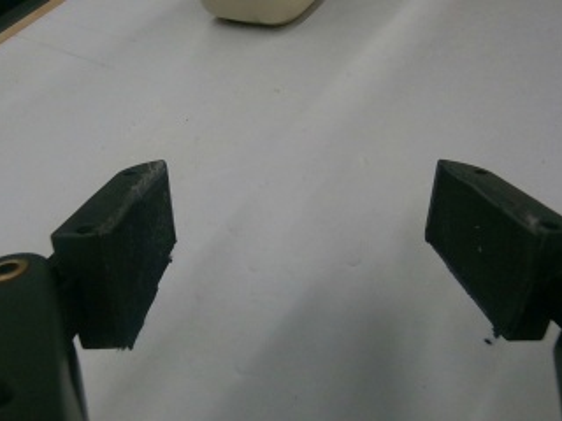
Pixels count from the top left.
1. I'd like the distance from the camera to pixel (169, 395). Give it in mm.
125 mm
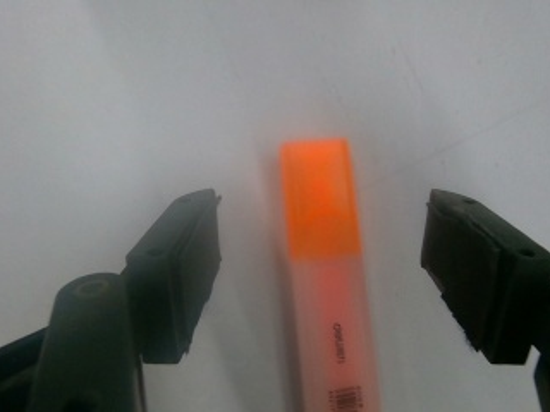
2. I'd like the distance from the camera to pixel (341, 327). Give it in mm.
118 mm
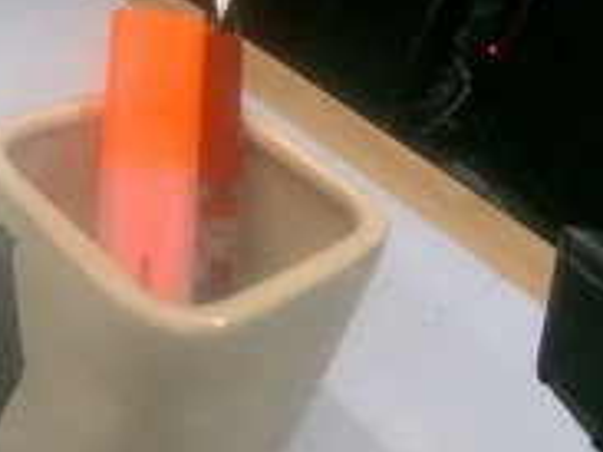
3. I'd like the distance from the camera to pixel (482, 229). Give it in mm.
460 mm
